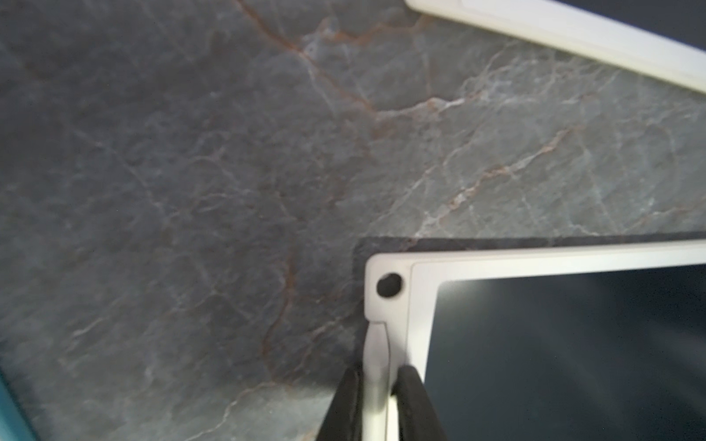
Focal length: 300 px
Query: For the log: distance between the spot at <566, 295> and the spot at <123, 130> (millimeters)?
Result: 128 millimeters
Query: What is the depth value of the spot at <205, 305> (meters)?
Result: 0.082 meters
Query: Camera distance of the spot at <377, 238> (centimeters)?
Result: 8.2 centimeters
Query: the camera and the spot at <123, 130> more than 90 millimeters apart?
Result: no
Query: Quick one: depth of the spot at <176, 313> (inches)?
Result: 3.2 inches
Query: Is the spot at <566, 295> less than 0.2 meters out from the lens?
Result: yes
